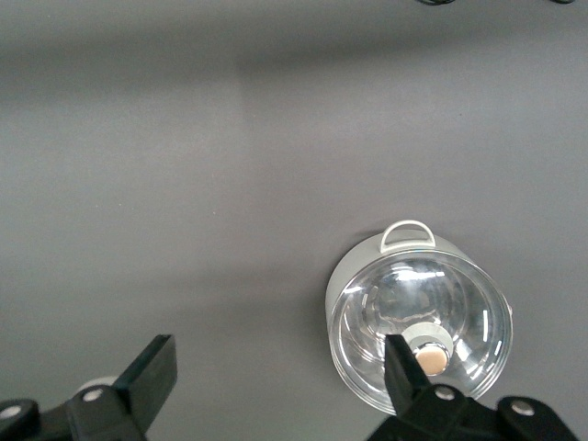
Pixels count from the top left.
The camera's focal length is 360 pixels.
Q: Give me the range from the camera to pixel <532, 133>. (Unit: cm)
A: ~54.7 cm
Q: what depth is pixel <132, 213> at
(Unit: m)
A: ~0.611 m
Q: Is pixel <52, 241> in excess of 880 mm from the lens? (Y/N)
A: N
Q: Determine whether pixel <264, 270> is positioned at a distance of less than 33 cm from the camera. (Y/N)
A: N
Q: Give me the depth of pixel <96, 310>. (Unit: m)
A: ~0.648 m
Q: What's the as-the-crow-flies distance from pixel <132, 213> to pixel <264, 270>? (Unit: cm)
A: ~24.7 cm
